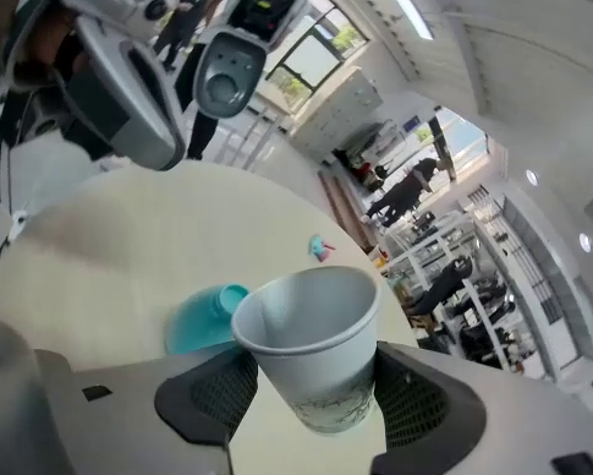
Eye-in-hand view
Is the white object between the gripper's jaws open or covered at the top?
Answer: Open at the top
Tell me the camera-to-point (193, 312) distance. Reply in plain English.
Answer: The depth is 12 cm.
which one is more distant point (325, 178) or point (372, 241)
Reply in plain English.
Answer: Point (325, 178) sits farther back.
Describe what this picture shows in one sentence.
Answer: A gripper holds a white cup over a pale round table with a teal object and a small blue and pink item on it, in a bright room with shelves, windows and other equipment in the background.
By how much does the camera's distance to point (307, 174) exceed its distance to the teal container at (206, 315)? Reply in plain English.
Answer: Roughly 307 cm farther from the camera.
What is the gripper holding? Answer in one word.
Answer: Cup
